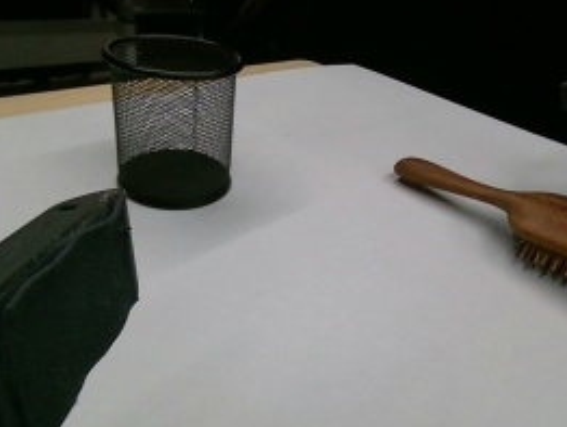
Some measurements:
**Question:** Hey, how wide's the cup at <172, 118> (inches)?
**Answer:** I'd estimate 2.9 in.

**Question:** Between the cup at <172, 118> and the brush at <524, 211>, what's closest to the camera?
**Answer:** The cup, I think.

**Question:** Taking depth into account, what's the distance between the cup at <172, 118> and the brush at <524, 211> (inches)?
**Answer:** I get 10.0 in.

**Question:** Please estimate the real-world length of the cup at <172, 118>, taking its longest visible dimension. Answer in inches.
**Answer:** Looks like 5.0 in.

